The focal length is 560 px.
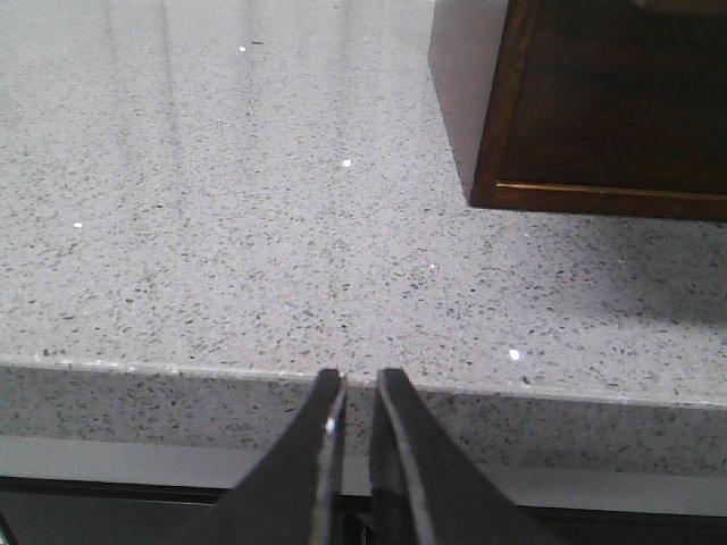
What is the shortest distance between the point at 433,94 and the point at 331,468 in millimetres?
382

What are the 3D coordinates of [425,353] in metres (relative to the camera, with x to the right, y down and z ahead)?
(0.023, 0.038, 0.206)

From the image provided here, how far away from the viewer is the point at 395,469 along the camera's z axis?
0.083 metres

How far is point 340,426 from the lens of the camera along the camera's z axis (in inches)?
3.56

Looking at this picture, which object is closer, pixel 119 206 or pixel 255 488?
pixel 255 488

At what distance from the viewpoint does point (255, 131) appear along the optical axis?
354 millimetres

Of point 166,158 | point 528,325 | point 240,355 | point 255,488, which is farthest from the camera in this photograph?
point 166,158

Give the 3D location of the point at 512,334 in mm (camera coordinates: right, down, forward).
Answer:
(57, 33, 216)

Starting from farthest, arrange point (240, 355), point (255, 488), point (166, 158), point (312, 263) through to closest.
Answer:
point (166, 158) > point (312, 263) > point (240, 355) > point (255, 488)

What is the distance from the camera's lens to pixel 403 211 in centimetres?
28.3

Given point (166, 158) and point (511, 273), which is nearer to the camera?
point (511, 273)

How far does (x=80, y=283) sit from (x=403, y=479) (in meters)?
0.194

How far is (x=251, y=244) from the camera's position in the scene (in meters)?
0.254

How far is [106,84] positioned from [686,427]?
0.404 m

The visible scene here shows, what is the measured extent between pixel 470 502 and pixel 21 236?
0.812ft

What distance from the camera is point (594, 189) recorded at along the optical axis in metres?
0.280

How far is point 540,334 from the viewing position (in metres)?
0.216

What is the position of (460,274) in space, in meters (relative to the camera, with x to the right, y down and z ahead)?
(0.042, 0.011, 0.244)

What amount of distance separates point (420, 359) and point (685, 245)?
15.4 cm

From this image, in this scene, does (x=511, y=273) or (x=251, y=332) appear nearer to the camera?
(x=251, y=332)

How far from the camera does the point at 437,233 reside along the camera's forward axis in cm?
26.9

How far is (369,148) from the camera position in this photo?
1.126 feet

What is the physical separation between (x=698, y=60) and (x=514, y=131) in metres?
0.080
